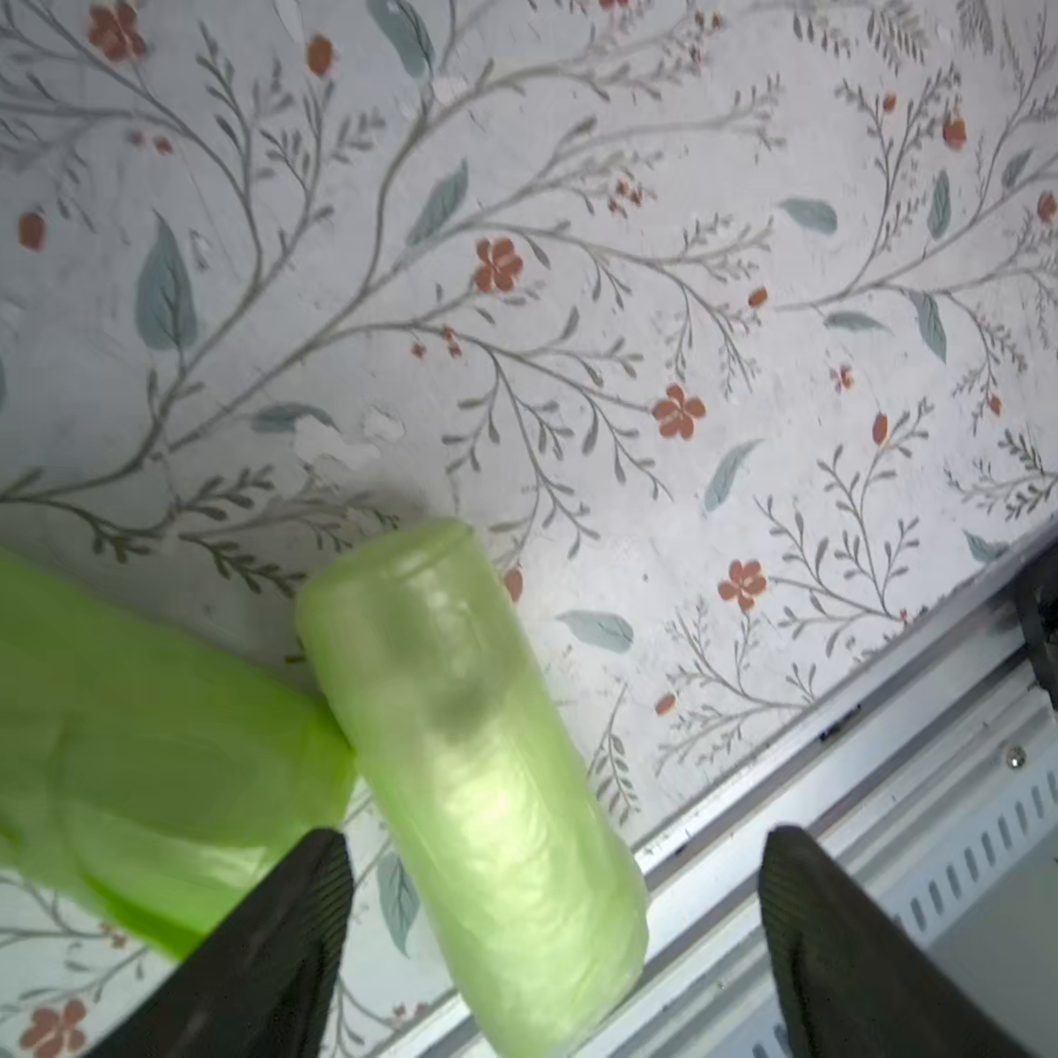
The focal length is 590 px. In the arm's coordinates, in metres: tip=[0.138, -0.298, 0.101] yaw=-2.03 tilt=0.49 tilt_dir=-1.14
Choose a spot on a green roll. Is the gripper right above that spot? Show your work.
Green roll: pixel (514, 853)
Spot straight below the gripper: (505, 729)
Error right in the image ~ 0.001 m
Error up in the image ~ -0.030 m
Image right, in the arm's axes = (cos(yaw), sin(yaw)) = (cos(-2.03), sin(-2.03)) = (-0.443, -0.896)
Image up, in the arm's axes = (-sin(yaw), cos(yaw)) = (0.896, -0.443)
Move = error right * image right + error up * image up = 0.001 * (-0.443, -0.896) + (-0.030) * (0.896, -0.443) = (-0.027, 0.012) m
Goal = tip + move = (0.138, -0.298) + (-0.027, 0.012) = (0.111, -0.286) m
Distance to move = sqrt((-0.027)**2 + 0.012**2) = 0.030 m
Lined up (within 0.02 m)? 0.030 >= 0.02, so no
